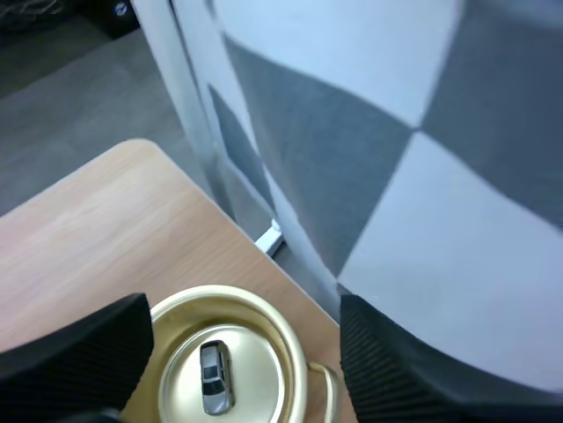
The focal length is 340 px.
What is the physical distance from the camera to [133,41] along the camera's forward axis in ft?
5.080

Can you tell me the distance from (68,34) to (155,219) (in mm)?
1750

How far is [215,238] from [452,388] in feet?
0.979

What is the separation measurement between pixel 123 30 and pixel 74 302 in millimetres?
1666

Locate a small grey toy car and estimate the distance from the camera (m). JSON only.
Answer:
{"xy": [215, 376], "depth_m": 0.272}

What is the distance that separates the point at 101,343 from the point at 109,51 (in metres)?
1.795

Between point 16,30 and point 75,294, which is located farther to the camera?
point 16,30

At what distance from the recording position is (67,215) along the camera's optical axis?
362mm

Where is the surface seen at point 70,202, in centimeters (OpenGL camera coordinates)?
(-23.2, 1.4, -36.9)

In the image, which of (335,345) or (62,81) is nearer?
(335,345)

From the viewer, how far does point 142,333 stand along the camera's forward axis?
0.106 metres

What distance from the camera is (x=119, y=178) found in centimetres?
37.9

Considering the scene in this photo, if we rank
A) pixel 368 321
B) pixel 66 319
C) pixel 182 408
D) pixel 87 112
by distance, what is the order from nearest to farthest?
1. pixel 368 321
2. pixel 182 408
3. pixel 66 319
4. pixel 87 112

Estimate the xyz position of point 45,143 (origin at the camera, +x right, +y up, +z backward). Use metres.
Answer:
(-0.930, 0.281, -1.319)

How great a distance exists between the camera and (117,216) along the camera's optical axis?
359mm

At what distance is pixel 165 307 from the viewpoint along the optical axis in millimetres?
244

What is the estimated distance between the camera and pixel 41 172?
1.258m

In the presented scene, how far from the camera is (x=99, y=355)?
0.084 meters
